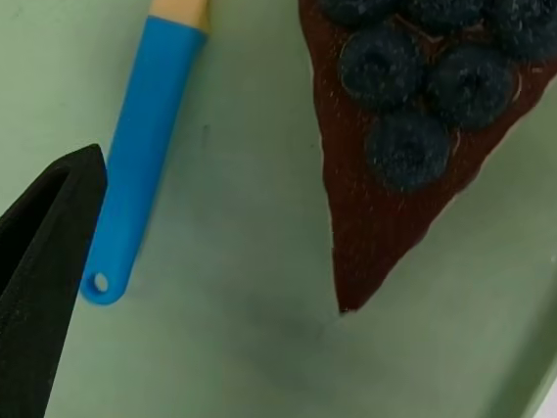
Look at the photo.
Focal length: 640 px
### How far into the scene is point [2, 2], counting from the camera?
0.183 metres

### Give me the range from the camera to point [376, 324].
0.178 metres

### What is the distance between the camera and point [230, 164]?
0.178 metres

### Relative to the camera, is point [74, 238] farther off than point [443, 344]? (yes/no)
No

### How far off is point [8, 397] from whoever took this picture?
0.080 metres

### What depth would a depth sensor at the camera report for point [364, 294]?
0.135 metres

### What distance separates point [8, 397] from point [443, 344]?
0.125 metres

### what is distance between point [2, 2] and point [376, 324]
0.141 metres

